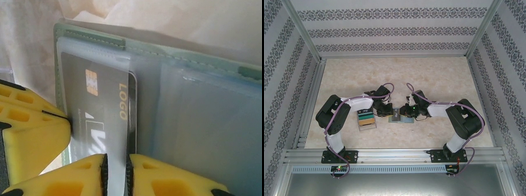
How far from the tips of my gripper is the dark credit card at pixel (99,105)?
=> The dark credit card at pixel (99,105) sits 2.8 cm from the gripper's fingertips.
